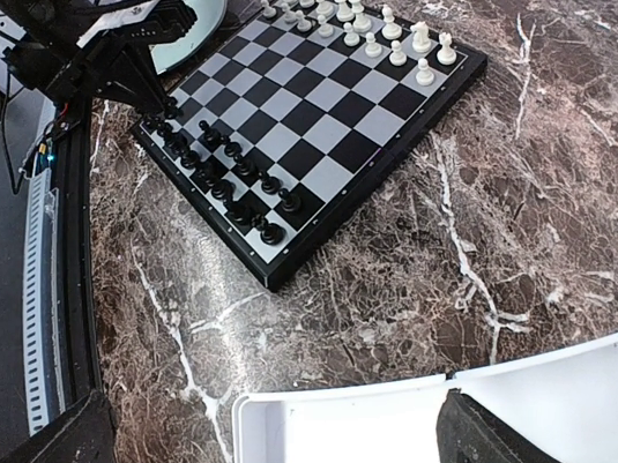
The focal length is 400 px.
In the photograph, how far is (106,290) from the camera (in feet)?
1.175

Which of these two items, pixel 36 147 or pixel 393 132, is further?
pixel 36 147

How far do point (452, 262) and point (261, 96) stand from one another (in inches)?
9.34

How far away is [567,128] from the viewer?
0.280 meters

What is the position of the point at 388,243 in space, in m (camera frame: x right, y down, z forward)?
(0.060, 0.009, 0.294)

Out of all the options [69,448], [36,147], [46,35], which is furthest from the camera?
[36,147]

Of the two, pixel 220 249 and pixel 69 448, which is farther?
pixel 220 249

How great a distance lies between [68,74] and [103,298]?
8.62 inches

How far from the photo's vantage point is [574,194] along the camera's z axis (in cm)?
25.9

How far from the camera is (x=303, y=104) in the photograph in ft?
1.155

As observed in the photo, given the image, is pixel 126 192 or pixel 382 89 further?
pixel 126 192

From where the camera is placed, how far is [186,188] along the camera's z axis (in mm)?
356

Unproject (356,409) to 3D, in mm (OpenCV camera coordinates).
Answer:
(33, 119, 248)

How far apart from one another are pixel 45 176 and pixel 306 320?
438 millimetres

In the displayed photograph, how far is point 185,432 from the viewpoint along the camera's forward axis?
27.8cm

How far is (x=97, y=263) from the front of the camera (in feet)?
1.236

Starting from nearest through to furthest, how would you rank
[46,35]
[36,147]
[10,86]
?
[46,35]
[36,147]
[10,86]

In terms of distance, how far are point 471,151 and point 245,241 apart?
19.8 centimetres

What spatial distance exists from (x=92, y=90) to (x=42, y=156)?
28.8 cm

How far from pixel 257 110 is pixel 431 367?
274mm

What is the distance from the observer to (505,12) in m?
0.347

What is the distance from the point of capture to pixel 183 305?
0.326 metres

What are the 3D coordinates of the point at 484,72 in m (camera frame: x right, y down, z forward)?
(0.167, -0.147, 0.327)
